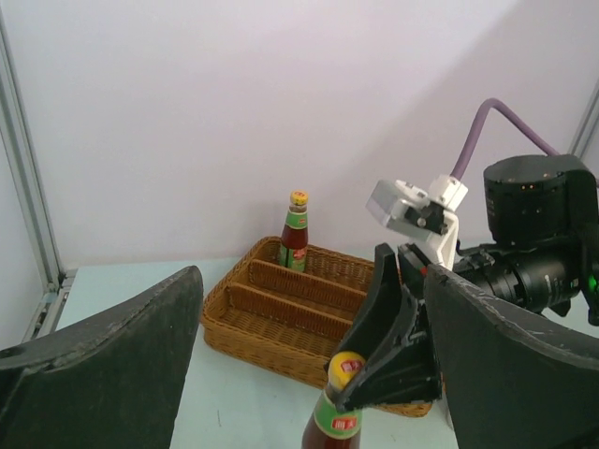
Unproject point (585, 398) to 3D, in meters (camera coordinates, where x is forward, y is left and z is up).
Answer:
(0.059, -0.044, -0.027)

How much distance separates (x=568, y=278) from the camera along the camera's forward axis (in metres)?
0.29

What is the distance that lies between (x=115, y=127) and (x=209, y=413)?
1.640 ft

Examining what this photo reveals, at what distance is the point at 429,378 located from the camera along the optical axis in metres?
0.29

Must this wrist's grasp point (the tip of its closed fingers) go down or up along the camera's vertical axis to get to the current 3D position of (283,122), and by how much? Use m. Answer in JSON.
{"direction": "up", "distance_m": 0.216}

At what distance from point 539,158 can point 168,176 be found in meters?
0.66

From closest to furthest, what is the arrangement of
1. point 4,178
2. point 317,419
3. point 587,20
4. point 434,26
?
point 317,419 → point 4,178 → point 434,26 → point 587,20

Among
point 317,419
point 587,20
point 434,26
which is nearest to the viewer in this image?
point 317,419

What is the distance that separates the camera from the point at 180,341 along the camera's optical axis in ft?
0.41

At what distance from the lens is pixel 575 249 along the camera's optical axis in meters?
0.29

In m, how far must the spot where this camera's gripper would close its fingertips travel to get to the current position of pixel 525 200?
0.20

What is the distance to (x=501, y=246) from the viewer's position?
0.30 meters

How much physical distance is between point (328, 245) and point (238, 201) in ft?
0.80

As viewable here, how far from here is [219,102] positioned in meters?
0.73

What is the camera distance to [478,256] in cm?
30.4

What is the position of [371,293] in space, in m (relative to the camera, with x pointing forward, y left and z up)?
(0.330, -0.059, -0.057)

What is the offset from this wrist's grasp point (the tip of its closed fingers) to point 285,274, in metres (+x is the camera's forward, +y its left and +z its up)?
(0.615, 0.030, -0.076)

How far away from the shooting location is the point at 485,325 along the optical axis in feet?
0.31

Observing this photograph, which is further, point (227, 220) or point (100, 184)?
point (227, 220)

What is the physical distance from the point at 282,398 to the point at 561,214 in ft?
1.51

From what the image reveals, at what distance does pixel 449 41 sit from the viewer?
773mm

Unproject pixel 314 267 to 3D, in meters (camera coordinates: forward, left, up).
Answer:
(0.845, -0.032, -0.089)

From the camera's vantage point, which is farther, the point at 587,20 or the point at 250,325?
the point at 587,20

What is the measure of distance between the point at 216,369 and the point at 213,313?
95 mm

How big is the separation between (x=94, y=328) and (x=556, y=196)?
282 mm

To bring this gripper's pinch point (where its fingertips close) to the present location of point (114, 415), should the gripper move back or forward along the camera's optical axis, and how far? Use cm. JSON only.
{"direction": "back", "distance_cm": 6.4}

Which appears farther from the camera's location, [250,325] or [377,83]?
[377,83]
